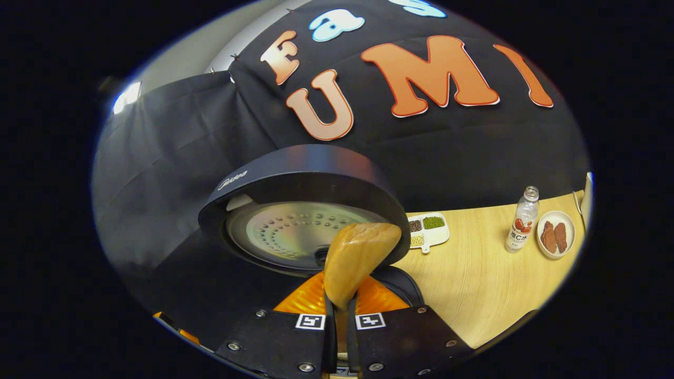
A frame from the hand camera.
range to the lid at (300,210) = 15.0 cm
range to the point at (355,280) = 8.5 cm
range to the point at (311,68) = 46.5 cm
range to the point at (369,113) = 49.7 cm
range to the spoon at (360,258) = 8.1 cm
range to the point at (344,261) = 8.2 cm
